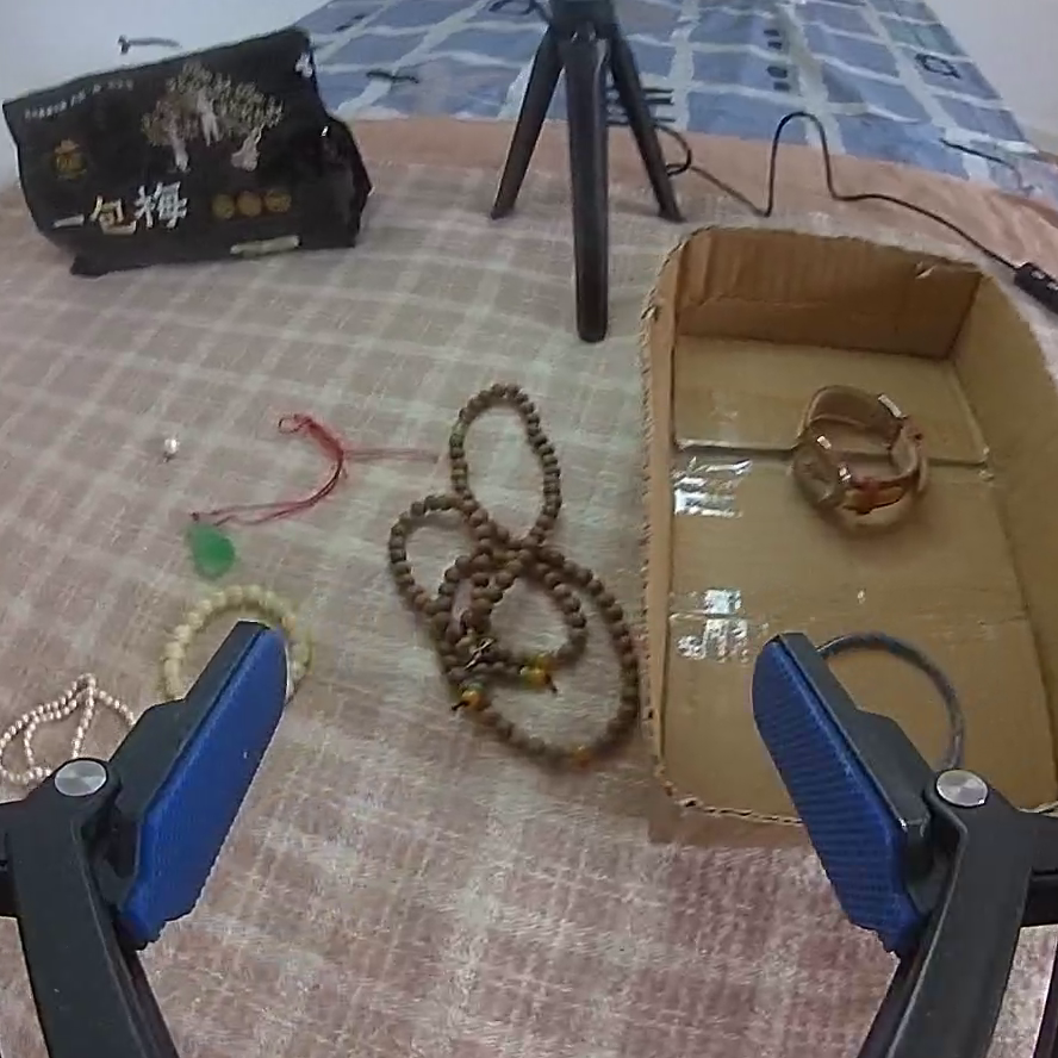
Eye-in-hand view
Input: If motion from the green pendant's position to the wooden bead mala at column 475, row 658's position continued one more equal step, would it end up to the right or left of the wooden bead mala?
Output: right
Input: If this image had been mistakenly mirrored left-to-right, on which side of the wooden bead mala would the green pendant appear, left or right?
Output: right
